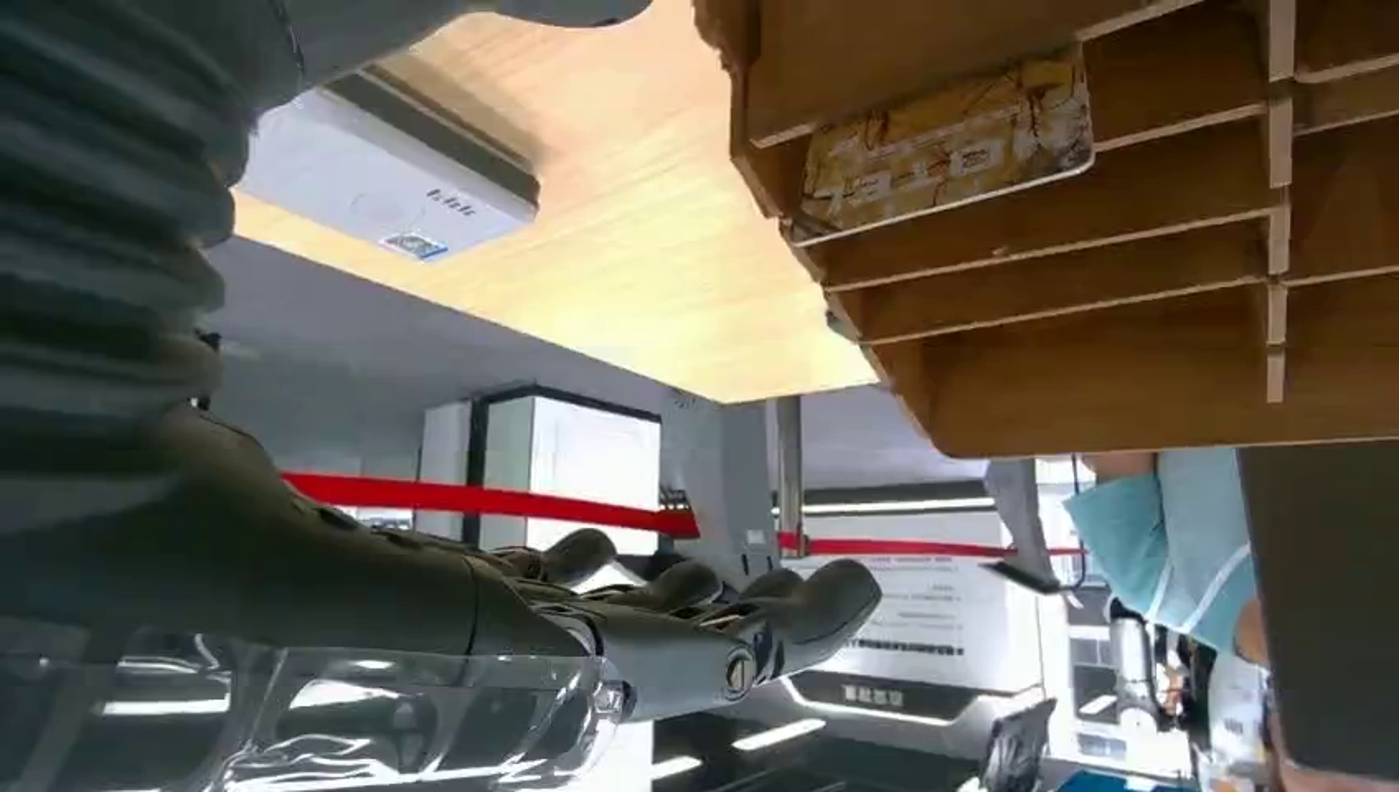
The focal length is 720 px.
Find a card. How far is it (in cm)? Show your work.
Location: (951, 149)
Endpoints: (804, 183), (1088, 107)
Size in pixels = √((1088 - 804)² + (183 - 107)²) = 294 px
Actual size ≈ 5.3 cm
Distance from the camera = focal length · actual size / size in pixels = 720 · 5.3 / 294 = 13.0 cm
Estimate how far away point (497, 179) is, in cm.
30.1
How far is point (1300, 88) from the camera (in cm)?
14.0
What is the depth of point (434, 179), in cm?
28.2
